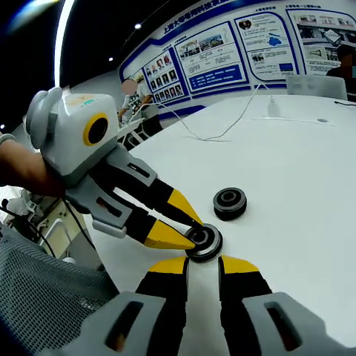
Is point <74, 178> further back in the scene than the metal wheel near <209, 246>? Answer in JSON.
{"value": false}
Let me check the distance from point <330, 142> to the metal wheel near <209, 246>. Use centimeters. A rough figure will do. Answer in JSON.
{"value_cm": 33}
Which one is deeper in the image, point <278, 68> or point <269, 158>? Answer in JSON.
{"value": "point <278, 68>"}
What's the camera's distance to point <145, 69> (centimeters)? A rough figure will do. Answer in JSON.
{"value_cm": 291}
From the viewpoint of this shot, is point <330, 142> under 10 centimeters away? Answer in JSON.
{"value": false}
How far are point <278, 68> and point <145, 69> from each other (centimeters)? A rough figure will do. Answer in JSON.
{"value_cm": 278}
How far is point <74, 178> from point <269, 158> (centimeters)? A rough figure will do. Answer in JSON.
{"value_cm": 29}
